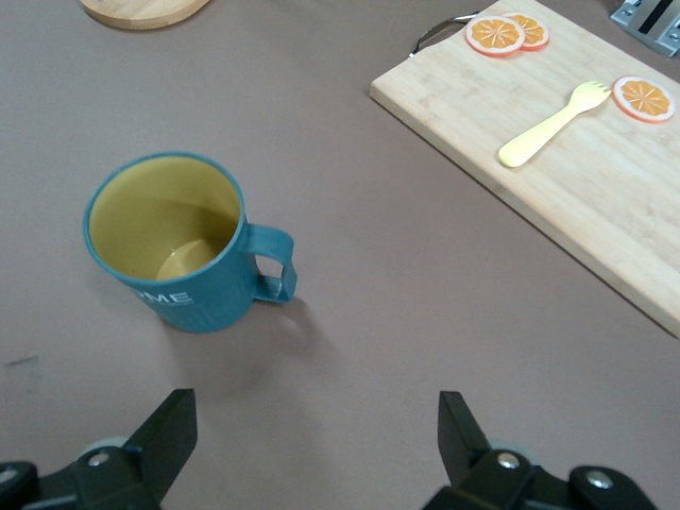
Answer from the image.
range to the surface at [555, 318]	0.304 metres
estimated depth of the surface at [629, 379]	0.286 metres
true distance the surface at [339, 50] to the surface at [555, 318]	0.328 metres
camera depth of the cup at [174, 238]	0.295 metres
range to the surface at [625, 386]	0.284 metres
